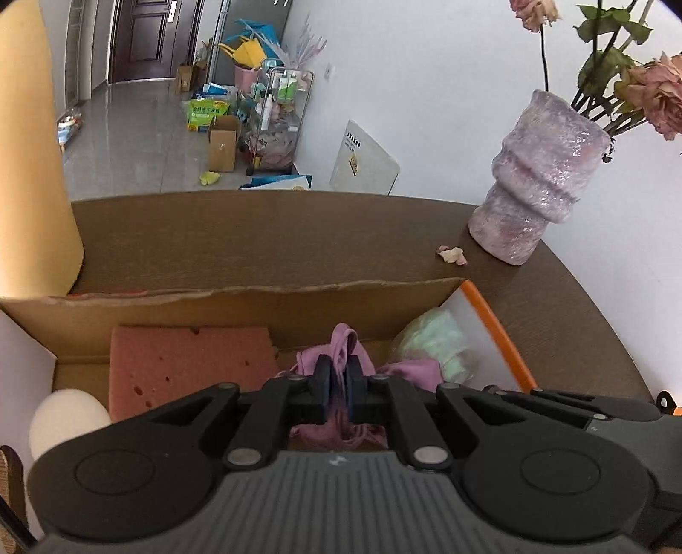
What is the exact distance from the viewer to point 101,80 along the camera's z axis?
2.49 meters

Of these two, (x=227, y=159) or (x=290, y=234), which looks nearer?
(x=290, y=234)

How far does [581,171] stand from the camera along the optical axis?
293 mm

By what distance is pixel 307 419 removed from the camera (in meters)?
0.09

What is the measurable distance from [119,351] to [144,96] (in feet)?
12.41

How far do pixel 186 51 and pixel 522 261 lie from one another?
14.312ft

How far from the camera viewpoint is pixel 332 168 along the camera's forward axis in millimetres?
1398

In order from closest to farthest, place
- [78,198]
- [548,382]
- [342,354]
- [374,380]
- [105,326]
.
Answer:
[374,380] → [342,354] → [105,326] → [548,382] → [78,198]

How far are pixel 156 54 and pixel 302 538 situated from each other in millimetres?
4574

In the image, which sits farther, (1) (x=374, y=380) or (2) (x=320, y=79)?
(2) (x=320, y=79)

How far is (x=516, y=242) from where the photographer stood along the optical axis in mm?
394

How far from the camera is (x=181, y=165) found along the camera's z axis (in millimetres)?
1778

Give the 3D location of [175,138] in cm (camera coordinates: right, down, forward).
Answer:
(-124.1, -110.8, 200.8)

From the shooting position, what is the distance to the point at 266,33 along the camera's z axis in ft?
5.45

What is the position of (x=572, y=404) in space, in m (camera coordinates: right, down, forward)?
(0.124, 0.064, 0.127)

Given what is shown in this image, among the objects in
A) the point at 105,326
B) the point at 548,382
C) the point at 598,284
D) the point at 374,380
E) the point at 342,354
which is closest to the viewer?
the point at 374,380

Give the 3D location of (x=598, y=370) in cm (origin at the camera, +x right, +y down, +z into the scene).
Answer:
(35.6, 11.8, 31.8)

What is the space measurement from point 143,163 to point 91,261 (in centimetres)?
199.5

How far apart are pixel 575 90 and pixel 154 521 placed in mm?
744

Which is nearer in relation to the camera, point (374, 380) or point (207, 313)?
point (374, 380)

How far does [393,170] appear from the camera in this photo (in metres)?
0.99

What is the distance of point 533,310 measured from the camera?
1.181 ft

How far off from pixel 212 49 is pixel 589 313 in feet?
9.33
